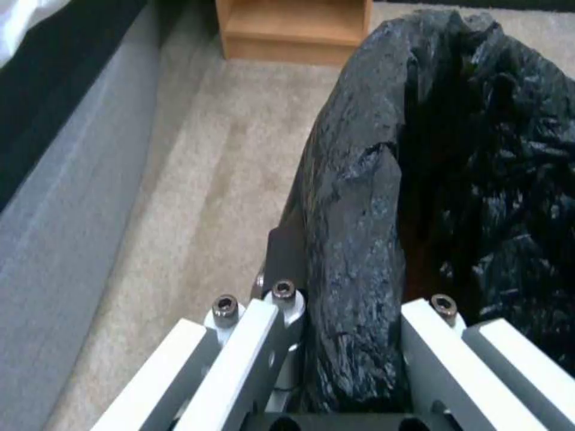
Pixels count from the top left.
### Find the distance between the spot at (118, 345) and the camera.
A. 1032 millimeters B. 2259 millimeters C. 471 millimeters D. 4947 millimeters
C

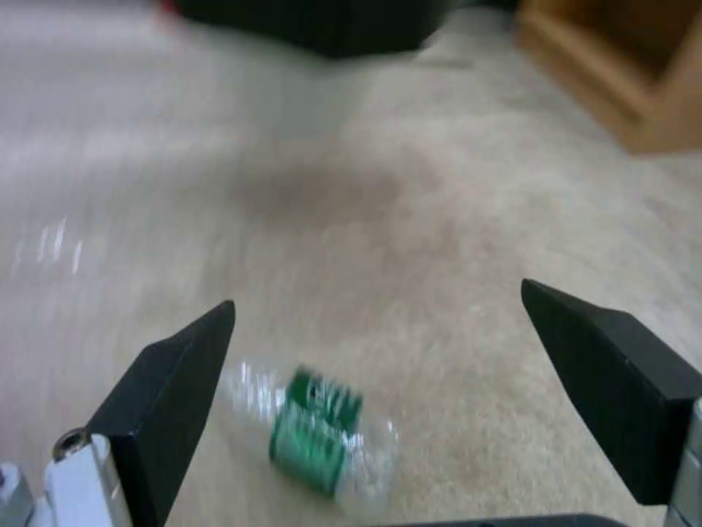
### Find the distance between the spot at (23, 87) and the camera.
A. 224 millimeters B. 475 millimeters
B

